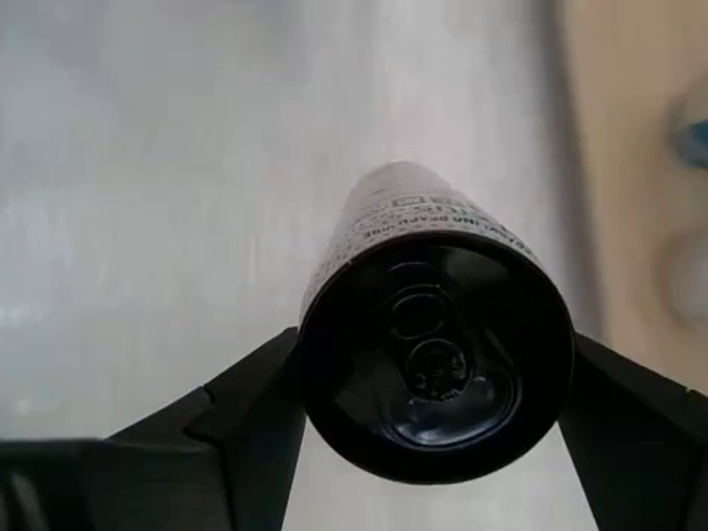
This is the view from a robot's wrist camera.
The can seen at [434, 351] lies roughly 2.2 centimeters from the fingertips.
